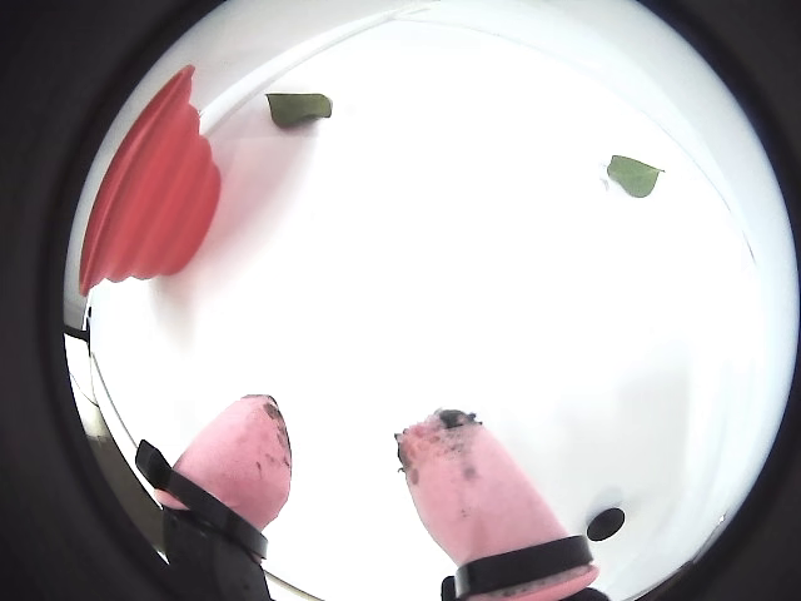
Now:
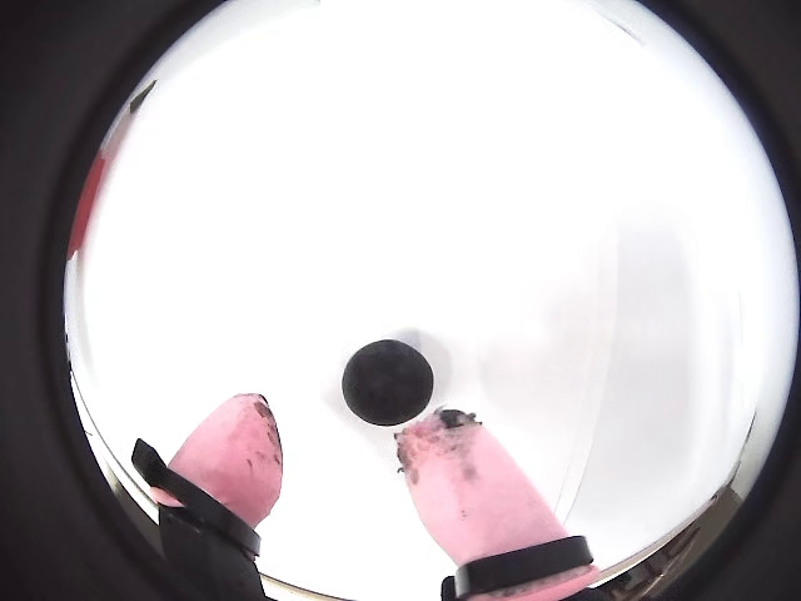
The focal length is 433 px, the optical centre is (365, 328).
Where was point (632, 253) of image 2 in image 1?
out of view
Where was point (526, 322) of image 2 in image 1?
out of view
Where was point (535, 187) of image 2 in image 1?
out of view
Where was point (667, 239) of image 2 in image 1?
out of view
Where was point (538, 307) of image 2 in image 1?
out of view
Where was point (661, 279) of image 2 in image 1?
out of view
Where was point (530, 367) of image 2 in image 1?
out of view
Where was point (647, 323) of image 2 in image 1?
out of view
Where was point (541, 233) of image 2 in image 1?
out of view
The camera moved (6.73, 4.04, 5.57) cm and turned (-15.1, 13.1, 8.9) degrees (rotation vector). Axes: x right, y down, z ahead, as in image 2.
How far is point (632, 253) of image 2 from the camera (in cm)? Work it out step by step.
Match in image 1: out of view, so can't triangulate
Depth ≈ 13.0 cm
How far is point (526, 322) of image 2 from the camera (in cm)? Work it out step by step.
Match in image 1: out of view, so can't triangulate
Depth ≈ 13.4 cm
